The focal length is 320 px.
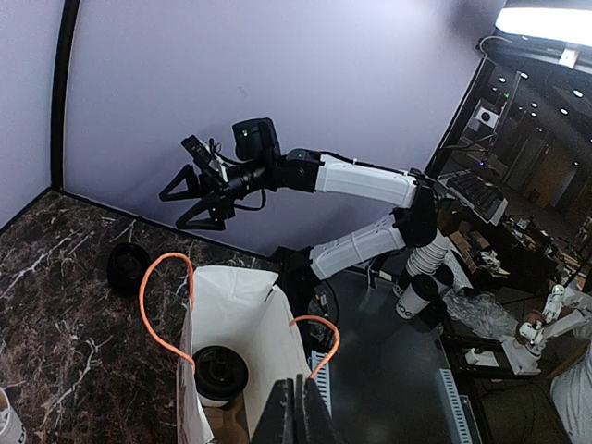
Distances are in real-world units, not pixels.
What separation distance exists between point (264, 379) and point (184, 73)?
660mm

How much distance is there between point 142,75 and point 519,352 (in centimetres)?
134.1

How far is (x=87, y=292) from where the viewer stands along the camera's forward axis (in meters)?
0.555

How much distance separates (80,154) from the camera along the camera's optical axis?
0.774m

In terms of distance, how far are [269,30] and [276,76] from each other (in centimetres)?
10.9

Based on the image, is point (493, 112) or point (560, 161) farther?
point (560, 161)

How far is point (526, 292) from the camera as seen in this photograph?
2986 mm

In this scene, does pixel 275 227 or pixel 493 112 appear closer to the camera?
pixel 493 112

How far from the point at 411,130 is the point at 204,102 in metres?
0.502

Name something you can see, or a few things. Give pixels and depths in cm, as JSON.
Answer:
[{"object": "takeout coffee", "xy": [220, 370], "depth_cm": 41.8}]

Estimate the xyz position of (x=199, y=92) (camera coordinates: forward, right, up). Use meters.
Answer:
(0.688, -0.210, 0.310)

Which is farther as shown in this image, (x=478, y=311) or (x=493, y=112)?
(x=478, y=311)

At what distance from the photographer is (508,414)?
0.628 meters

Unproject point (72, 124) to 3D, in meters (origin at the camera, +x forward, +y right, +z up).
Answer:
(0.724, -0.609, 0.279)

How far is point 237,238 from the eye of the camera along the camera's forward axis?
0.907m

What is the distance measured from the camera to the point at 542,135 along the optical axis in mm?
3741

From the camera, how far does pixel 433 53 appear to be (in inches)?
23.98

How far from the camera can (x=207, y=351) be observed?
43.5 centimetres
